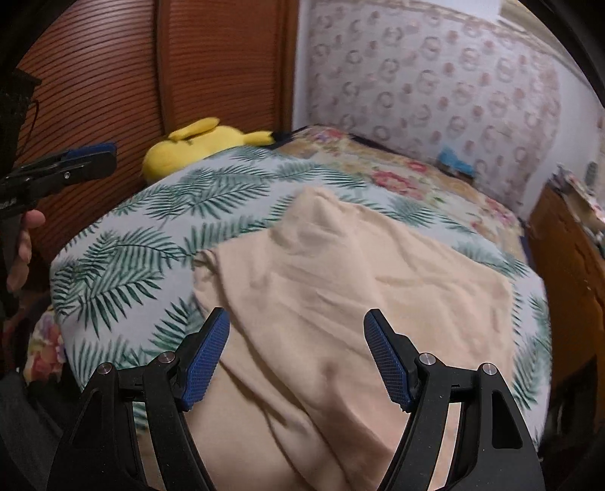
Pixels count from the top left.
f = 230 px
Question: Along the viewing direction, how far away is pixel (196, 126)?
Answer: 70.3 cm

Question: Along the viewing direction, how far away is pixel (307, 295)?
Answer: 19.2 cm

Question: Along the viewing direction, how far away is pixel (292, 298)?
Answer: 19.3 cm

